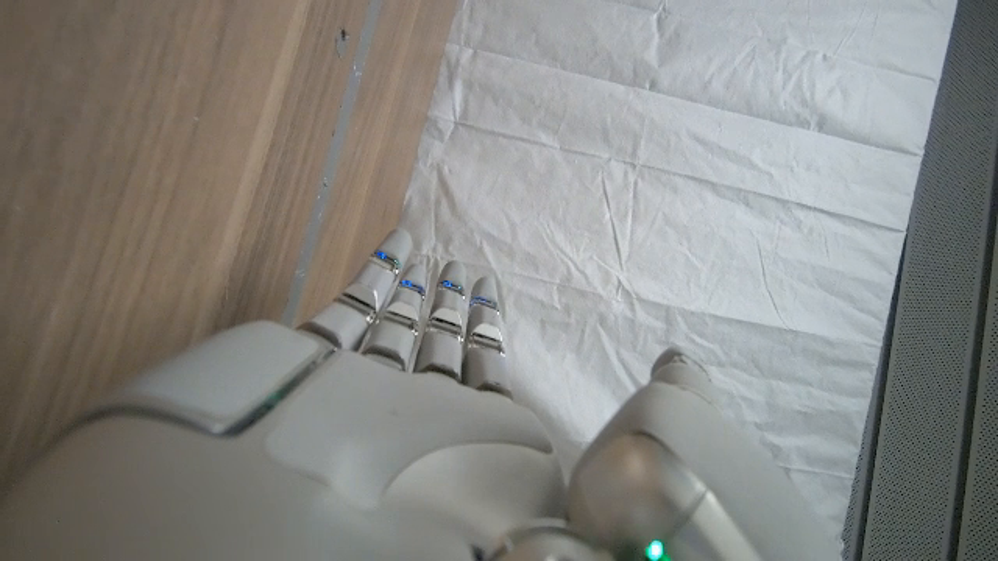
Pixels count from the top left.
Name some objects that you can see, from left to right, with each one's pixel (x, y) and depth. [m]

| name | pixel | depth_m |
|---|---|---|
| brown wooden panel | [387, 122] | 0.348 |
| white cloth sheet | [730, 183] | 0.559 |

